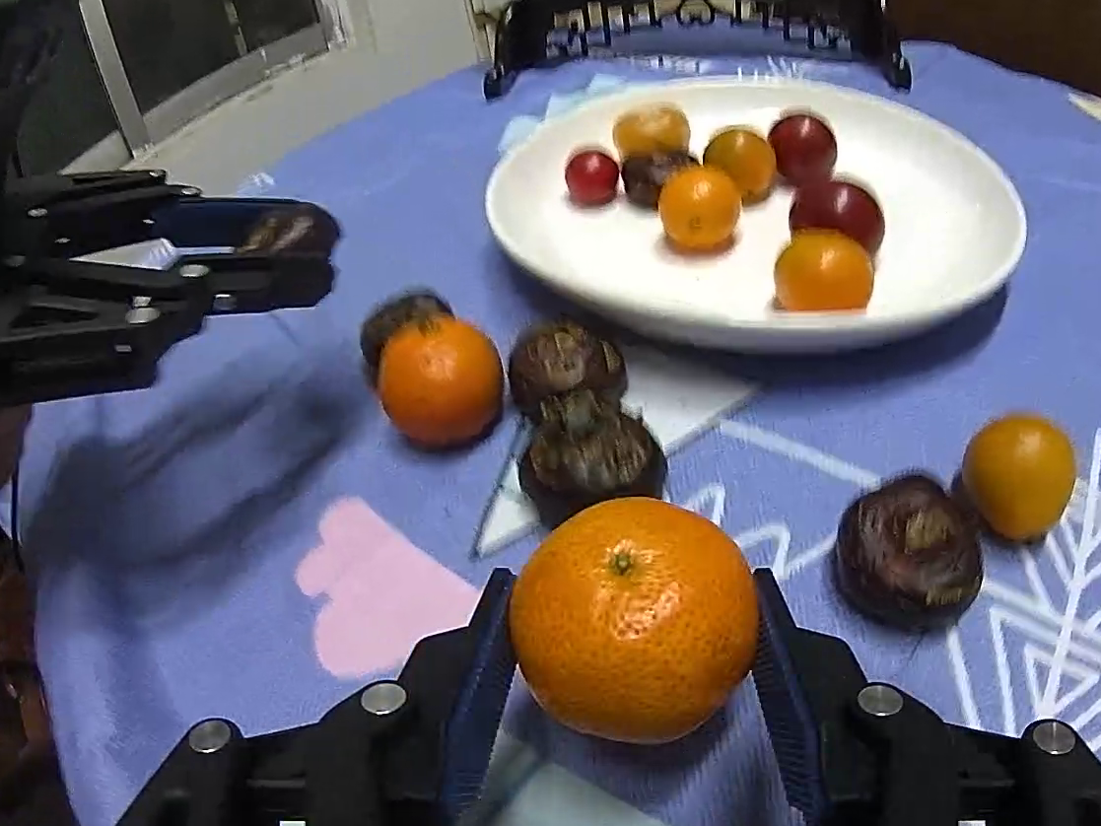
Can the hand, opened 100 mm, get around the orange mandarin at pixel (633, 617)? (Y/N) Y
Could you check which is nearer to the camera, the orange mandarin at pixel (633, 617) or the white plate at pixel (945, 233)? orange mandarin
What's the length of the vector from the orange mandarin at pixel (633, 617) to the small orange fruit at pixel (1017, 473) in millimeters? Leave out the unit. 119
